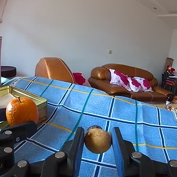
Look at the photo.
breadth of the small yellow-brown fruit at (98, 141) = 27 millimetres
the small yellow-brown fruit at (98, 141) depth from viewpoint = 111 millimetres
